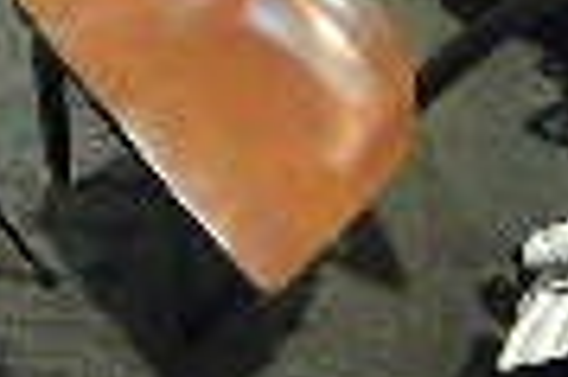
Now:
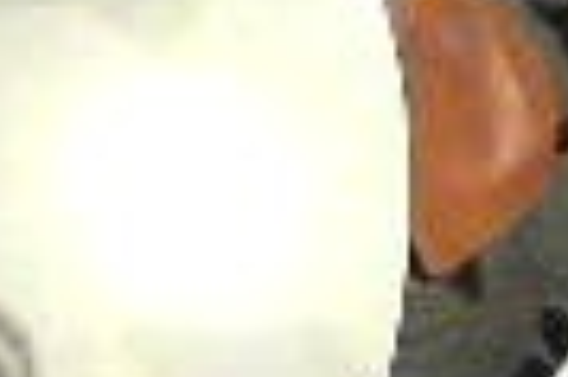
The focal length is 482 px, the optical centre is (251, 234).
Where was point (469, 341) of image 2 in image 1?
[402, 338]
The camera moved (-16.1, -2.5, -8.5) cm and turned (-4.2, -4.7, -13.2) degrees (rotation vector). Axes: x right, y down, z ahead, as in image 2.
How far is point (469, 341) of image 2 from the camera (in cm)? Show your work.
Same point in image 1: (402, 338)
Lens distortion: too large to triangulate
Depth by eye ≈ 105.7 cm
